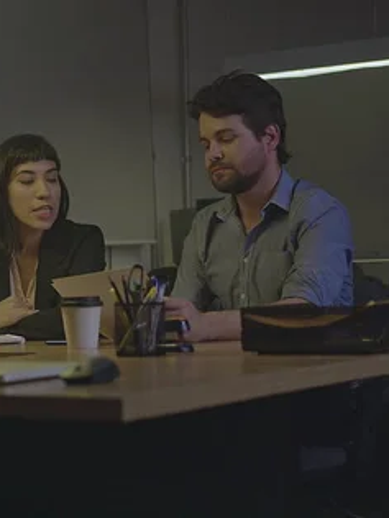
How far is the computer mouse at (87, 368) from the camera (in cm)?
138.5
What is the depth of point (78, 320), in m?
2.297
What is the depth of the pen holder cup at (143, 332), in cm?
205.7
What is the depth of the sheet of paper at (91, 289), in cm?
243.0
